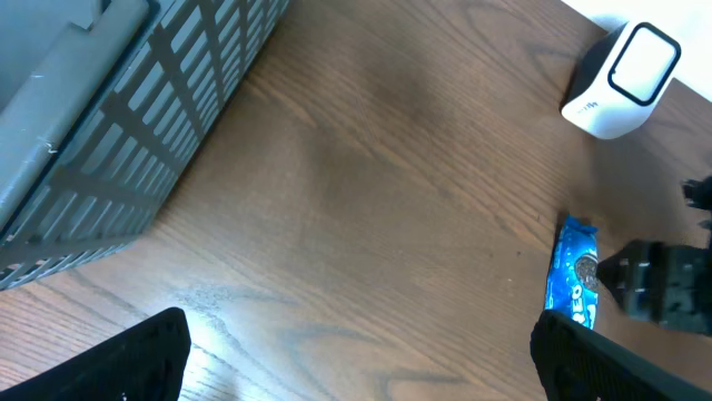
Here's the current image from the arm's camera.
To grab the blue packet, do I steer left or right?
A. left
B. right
B
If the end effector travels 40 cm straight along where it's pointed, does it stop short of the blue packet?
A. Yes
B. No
B
